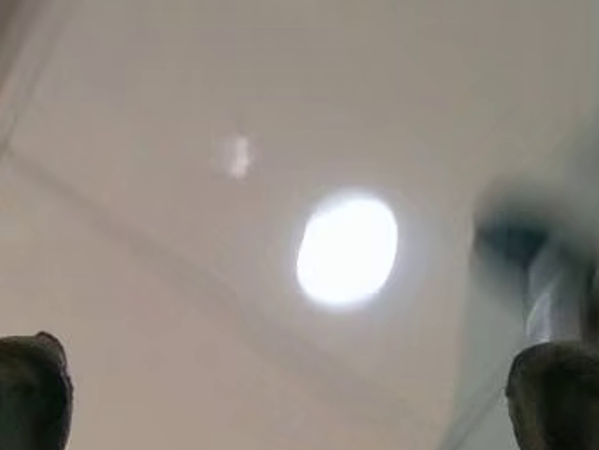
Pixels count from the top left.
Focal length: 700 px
> What's the length of the vector from the surface at (470, 263) to the surface at (55, 345), in meters?
0.625 metres
> What's the length of the vector from the surface at (169, 254) to the surface at (451, 244), in meters?
0.305 metres
> What's the length of the vector from the surface at (26, 138) to the surface at (424, 416), in meters?
0.544 metres
> In this photo, does the surface at (53, 374) lie less than 0.15 metres from the point the shot was taken from?
yes
> Taking the surface at (470, 263) as the closer one, how much farther is the surface at (26, 138), in meters?
0.116 metres
> Looking at this photo, what's the depth of the surface at (169, 254), in meters?
0.777 metres
